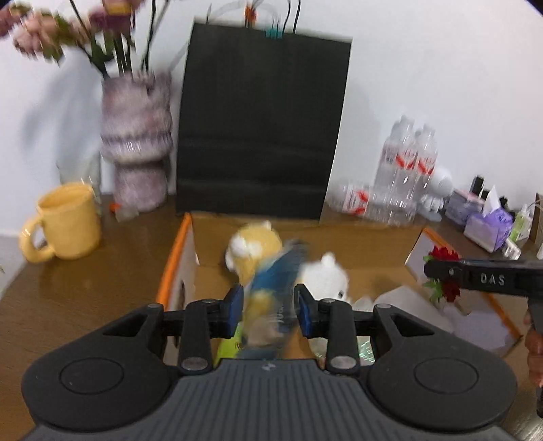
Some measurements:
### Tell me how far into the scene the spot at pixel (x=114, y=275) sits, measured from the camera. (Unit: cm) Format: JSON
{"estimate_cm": 26.8}

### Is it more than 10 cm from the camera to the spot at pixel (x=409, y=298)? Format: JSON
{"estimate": true}

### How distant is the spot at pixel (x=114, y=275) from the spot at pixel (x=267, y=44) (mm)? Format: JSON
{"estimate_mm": 387}

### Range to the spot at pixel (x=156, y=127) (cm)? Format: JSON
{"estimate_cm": 35.1}

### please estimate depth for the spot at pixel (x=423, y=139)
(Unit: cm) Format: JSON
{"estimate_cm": 48.7}

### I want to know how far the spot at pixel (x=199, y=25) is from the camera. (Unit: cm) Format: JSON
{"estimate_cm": 27.6}

